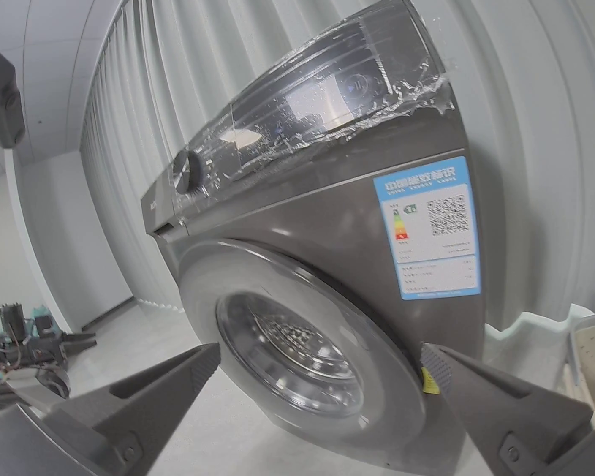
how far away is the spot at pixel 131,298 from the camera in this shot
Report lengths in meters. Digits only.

3.367

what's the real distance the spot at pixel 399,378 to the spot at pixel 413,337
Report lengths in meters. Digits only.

0.080

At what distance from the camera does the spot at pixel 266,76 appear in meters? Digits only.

0.173

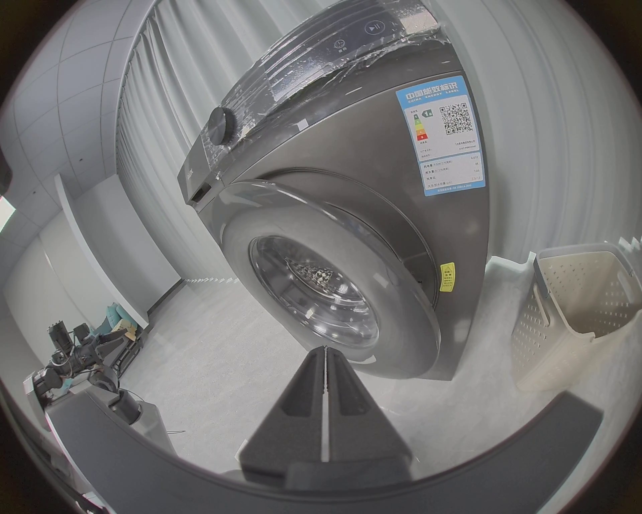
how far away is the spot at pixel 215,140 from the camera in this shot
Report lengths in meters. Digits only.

0.214

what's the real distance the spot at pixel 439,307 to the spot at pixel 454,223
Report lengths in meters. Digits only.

0.153

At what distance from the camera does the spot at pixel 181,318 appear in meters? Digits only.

1.722

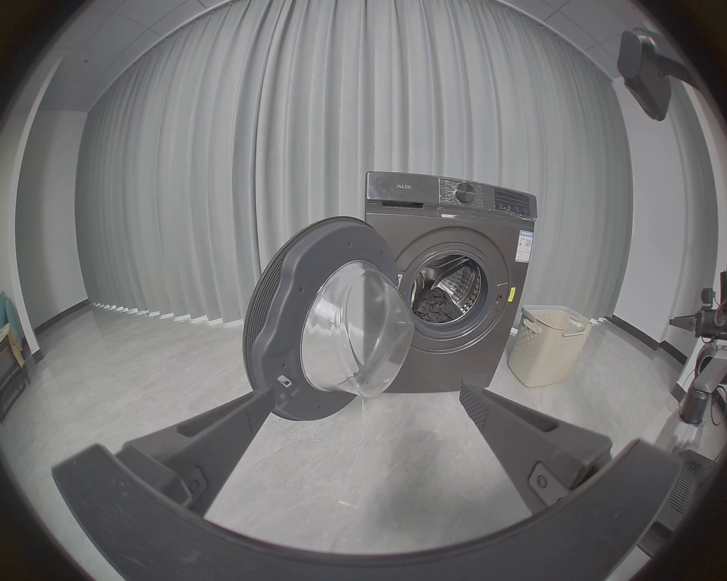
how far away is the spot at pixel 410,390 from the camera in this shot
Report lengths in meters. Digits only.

0.773

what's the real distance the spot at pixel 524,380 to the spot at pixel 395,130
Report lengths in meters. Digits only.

1.458

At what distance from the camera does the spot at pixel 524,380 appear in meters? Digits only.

0.752

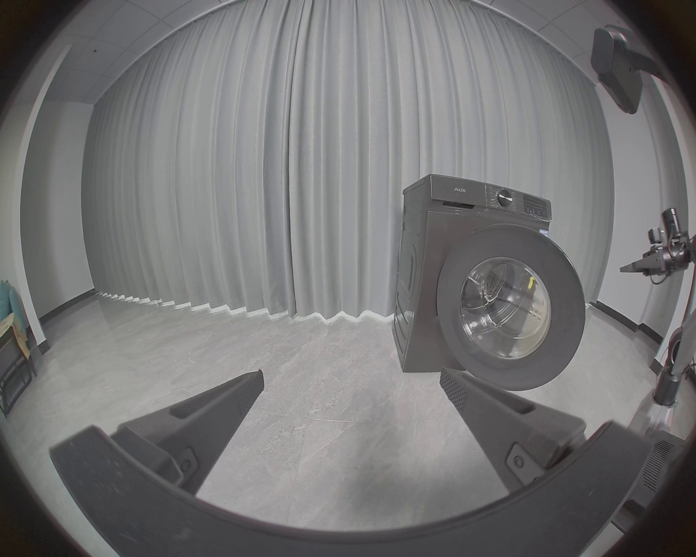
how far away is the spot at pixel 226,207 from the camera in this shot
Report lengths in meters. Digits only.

1.082

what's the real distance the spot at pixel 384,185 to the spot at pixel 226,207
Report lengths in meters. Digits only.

1.023

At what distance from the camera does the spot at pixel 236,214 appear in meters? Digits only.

1.070

